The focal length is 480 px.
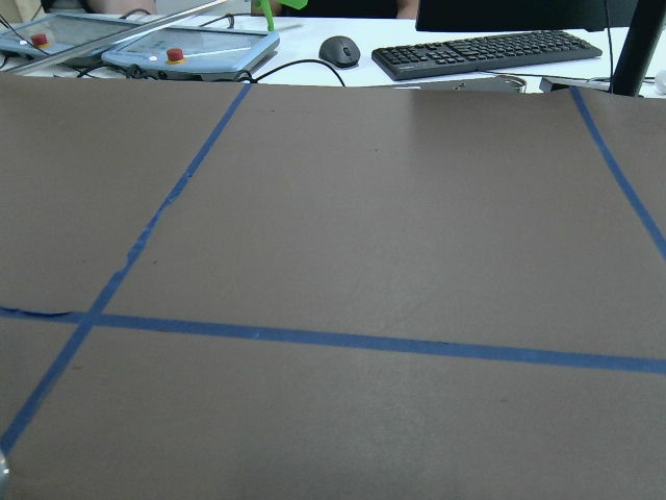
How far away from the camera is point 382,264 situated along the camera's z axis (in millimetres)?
357

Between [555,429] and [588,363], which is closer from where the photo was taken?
[555,429]

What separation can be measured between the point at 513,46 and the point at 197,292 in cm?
90.6

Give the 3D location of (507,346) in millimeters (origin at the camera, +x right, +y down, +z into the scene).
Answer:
(107, 61, 299)

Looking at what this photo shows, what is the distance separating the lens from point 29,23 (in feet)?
3.623

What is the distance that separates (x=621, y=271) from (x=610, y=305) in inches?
1.59

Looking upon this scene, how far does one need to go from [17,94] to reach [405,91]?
488 mm

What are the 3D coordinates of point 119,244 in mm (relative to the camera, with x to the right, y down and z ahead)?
(-168, -3, 376)

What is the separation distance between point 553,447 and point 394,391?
86 millimetres

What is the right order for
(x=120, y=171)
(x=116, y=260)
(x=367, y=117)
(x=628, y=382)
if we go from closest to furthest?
(x=628, y=382)
(x=116, y=260)
(x=120, y=171)
(x=367, y=117)

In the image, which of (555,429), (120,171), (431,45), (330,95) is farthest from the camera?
(431,45)

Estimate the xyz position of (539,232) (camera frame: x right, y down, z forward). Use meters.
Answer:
(0.164, -0.012, 0.385)

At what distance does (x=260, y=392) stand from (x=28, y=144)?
0.408 m

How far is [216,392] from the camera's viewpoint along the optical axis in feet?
0.900

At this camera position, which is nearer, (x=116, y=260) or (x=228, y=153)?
(x=116, y=260)

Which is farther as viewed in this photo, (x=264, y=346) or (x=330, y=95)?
(x=330, y=95)

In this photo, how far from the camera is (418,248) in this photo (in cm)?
37.1

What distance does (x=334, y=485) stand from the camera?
0.234m

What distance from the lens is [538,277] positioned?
1.132ft

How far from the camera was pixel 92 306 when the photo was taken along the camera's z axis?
0.326 meters

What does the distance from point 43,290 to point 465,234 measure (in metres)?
0.315

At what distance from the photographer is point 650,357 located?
292mm

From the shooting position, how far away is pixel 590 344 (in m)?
0.299
